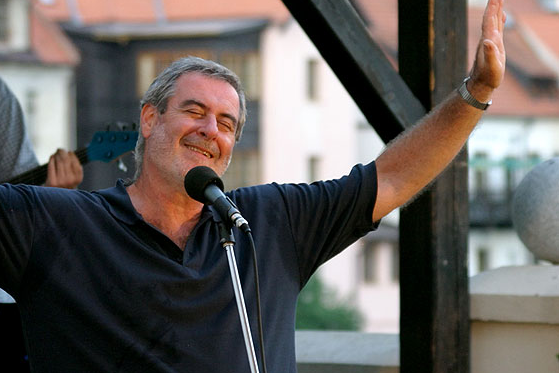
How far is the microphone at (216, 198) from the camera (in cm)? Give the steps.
Edges: (189, 170), (250, 231)
True span across the line of sight ≈ 18.3 cm
Apparent span = √((250 - 189)² + (231 - 170)²) = 86 px
Focal length ≈ 2610 px
Depth = focal length × true span / apparent span = 2610 × 18.3 / 86 = 555.4 cm
